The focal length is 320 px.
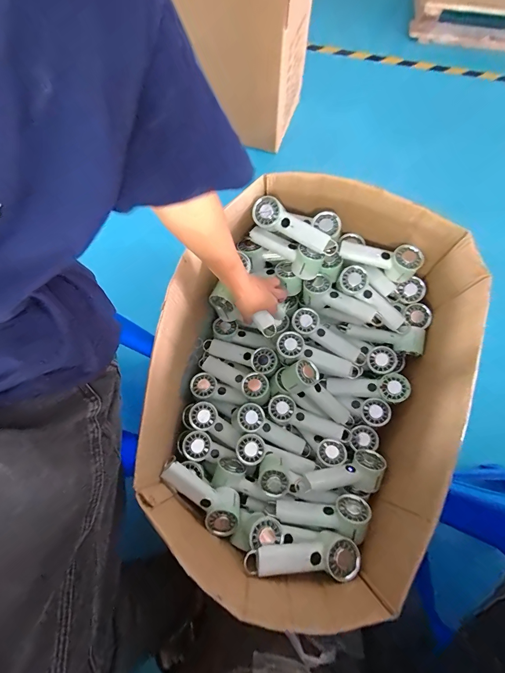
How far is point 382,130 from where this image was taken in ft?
6.281

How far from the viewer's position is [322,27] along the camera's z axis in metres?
1.835

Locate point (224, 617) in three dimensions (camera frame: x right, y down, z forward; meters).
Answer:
(-0.059, 0.599, 0.679)

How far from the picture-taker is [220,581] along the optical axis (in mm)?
457

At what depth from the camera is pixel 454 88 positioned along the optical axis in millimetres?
1436

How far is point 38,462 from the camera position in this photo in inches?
11.84

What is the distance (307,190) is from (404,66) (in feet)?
4.130

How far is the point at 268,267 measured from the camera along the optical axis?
78.8 centimetres

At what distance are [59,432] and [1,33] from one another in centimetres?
30.4

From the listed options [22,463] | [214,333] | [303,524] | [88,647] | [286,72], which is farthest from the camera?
[286,72]

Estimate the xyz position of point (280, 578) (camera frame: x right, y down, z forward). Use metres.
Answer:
(0.047, 0.407, 0.537)

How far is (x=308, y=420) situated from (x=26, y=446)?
1.884 feet

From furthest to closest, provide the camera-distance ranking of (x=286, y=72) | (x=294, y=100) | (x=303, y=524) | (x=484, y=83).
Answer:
1. (x=484, y=83)
2. (x=294, y=100)
3. (x=286, y=72)
4. (x=303, y=524)

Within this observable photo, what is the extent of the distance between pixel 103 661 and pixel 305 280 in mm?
691

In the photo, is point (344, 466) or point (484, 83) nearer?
point (344, 466)

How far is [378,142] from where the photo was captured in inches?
81.20

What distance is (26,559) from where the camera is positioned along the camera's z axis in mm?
307

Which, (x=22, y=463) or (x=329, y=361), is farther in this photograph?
(x=329, y=361)

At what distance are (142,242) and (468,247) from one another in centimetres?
58.0

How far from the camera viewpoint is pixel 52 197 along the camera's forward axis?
0.235 m

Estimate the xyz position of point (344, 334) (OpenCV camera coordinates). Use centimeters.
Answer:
(22.1, -0.4, 76.9)

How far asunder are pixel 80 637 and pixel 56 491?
0.180 meters

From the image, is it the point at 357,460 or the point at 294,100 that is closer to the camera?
the point at 357,460
